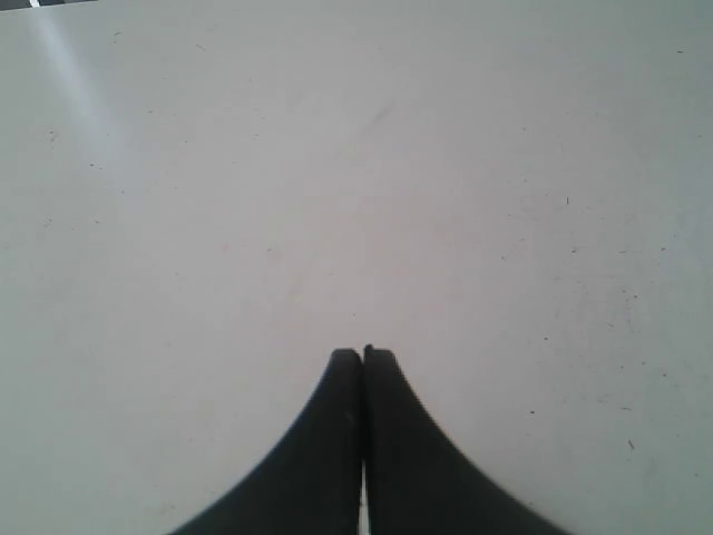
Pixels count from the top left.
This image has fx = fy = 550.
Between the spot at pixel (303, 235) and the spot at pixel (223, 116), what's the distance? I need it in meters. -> Around 0.164 meters.
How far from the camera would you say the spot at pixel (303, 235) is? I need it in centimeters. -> Around 32.8 centimeters.
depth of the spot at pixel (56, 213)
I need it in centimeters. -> Around 36.1 centimeters.
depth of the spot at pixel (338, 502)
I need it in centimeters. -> Around 6.5 centimeters.
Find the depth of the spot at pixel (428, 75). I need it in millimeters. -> Around 461 millimeters.
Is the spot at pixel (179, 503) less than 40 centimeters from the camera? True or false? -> True.
